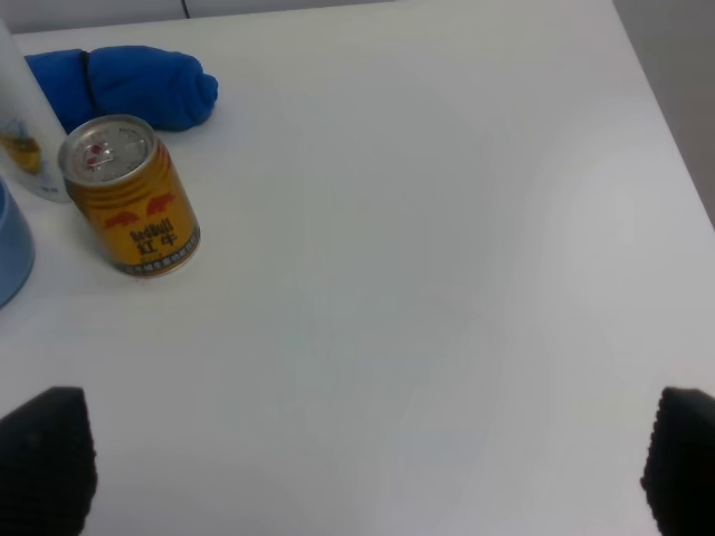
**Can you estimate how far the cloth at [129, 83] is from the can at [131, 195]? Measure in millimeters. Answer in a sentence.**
Measured in 3D, the distance from the can at [131, 195] to the cloth at [129, 83] is 144 mm.

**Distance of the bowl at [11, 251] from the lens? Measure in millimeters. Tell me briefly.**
The depth at the bowl at [11, 251] is 451 mm.

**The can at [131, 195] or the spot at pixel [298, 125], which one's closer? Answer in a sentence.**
Comparing how far the spot at pixel [298, 125] and the can at [131, 195] are from the camera, the nearer is the can at [131, 195].

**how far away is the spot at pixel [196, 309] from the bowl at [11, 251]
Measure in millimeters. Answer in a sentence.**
Between the bowl at [11, 251] and the spot at pixel [196, 309], the distance is 125 mm.

